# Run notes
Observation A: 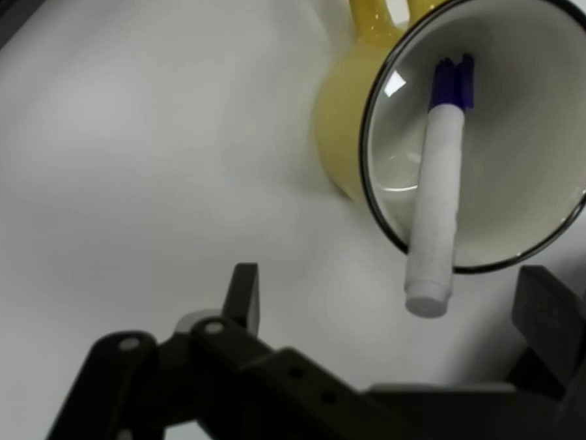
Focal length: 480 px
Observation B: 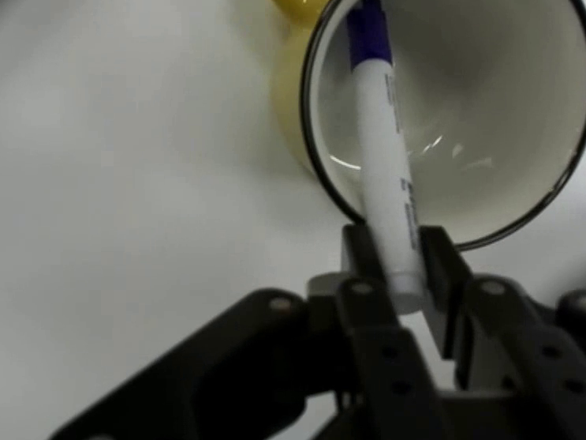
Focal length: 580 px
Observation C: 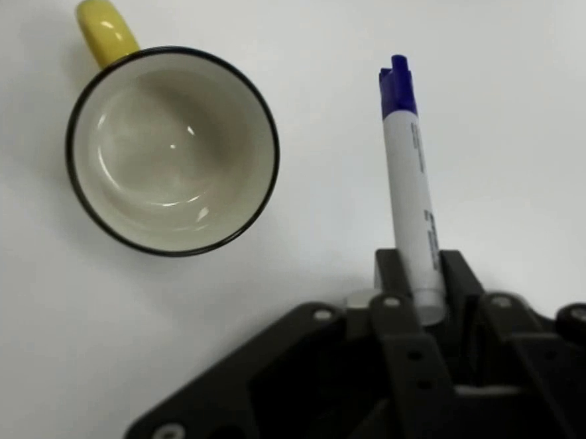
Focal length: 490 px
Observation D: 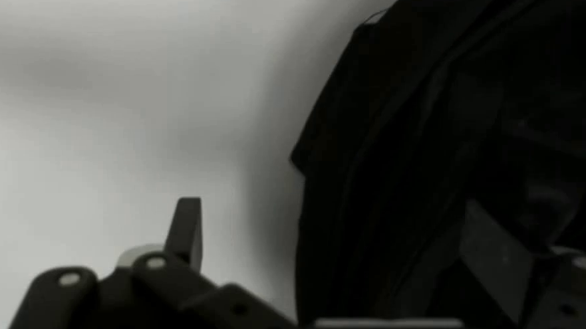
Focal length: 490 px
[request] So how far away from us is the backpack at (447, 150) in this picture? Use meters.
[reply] 0.199m
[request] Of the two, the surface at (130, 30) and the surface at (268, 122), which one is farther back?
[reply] the surface at (268, 122)
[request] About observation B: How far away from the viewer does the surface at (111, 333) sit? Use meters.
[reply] 0.263m
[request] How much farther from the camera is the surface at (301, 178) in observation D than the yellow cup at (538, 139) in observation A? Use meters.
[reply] 0.111m
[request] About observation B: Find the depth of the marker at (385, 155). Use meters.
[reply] 0.170m
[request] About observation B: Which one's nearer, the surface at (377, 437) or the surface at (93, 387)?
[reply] the surface at (377, 437)
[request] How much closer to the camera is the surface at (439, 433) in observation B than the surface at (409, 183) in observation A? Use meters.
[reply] 0.163m
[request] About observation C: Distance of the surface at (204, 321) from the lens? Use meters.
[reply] 0.344m
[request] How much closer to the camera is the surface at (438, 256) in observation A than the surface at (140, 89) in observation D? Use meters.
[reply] 0.088m
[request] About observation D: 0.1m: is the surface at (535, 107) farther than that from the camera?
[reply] yes
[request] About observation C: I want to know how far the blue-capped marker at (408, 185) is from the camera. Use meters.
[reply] 0.174m
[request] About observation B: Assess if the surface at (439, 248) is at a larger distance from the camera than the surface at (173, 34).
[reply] no
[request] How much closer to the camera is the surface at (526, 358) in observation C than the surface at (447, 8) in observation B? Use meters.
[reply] 0.121m
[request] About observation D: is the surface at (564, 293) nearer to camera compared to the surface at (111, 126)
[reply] yes
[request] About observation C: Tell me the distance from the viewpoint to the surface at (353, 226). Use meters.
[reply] 0.374m
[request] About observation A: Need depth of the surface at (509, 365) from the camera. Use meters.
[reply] 0.306m
